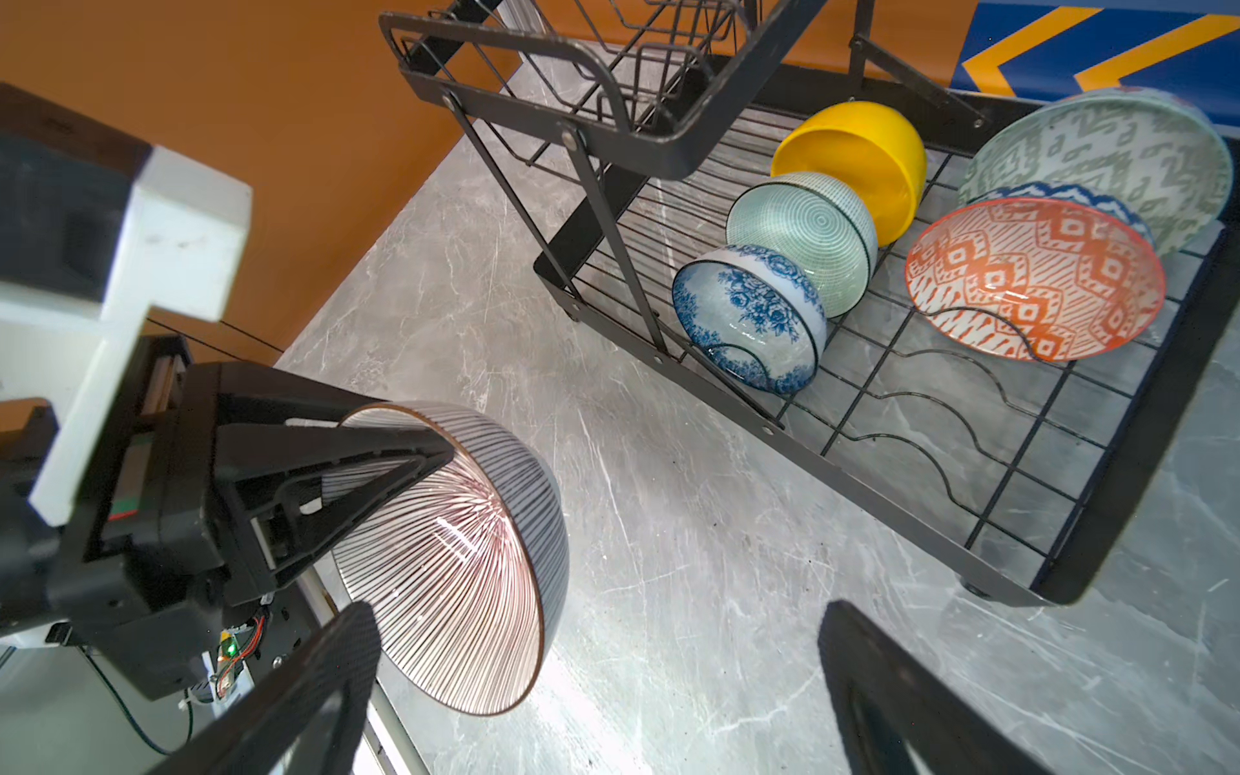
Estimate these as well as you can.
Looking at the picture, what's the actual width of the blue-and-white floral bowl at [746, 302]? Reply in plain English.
4.4 in or so.
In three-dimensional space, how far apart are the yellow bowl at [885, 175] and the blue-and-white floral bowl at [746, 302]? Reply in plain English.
roughly 5.1 in
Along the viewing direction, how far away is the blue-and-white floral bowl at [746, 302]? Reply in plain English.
Its depth is about 13.9 in.
